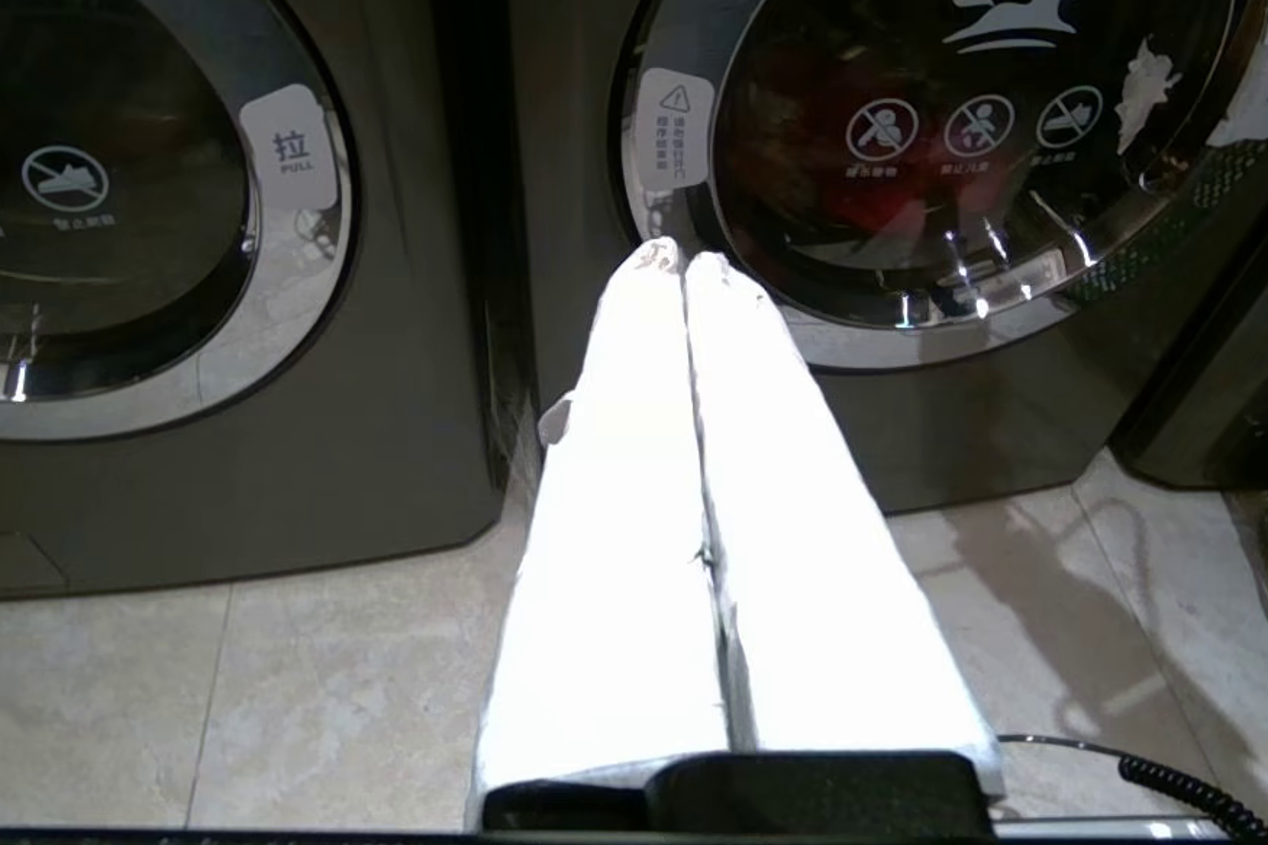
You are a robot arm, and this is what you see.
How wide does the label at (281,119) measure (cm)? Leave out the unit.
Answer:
5.5
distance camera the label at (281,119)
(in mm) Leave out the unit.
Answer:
648
